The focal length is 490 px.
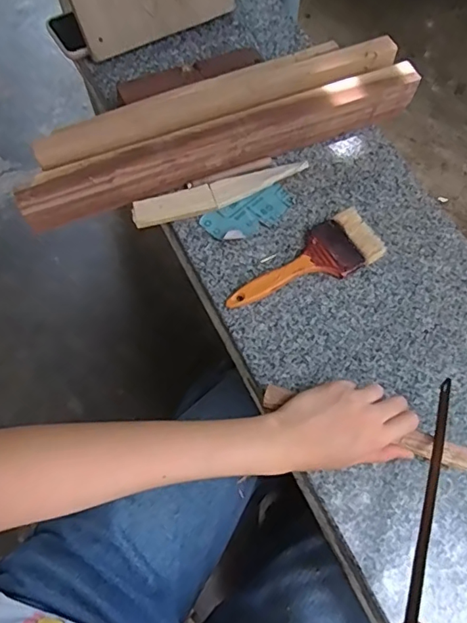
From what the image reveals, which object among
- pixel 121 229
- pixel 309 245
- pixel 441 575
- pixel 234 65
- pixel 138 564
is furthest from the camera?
pixel 121 229

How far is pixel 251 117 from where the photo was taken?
55.4cm

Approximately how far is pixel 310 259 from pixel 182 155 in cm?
18.1

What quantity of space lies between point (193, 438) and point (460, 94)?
2067 mm

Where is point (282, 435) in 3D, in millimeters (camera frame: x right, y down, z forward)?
(41, 103, 415)

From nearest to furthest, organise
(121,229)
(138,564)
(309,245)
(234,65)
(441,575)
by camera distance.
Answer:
(441,575)
(138,564)
(309,245)
(234,65)
(121,229)

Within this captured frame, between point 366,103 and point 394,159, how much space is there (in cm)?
7.7

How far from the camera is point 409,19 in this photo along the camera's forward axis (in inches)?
81.79

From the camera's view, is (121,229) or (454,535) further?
(121,229)

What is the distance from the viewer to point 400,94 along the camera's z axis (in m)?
0.595

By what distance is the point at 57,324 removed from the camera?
3.742 feet

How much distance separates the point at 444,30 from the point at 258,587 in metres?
2.289

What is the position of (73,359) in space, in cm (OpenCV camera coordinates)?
(-35.6, 10.7, 111.3)

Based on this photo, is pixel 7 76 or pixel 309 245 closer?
pixel 309 245

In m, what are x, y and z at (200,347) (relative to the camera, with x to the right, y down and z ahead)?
(-0.070, 0.076, 1.055)

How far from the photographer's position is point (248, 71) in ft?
1.936

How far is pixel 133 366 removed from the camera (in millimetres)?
1078

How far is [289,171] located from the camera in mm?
589

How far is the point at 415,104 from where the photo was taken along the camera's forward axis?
76.00 inches

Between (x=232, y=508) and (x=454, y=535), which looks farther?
(x=232, y=508)

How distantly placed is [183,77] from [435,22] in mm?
1983

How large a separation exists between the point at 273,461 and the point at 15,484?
7.63 inches

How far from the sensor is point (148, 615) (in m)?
0.456
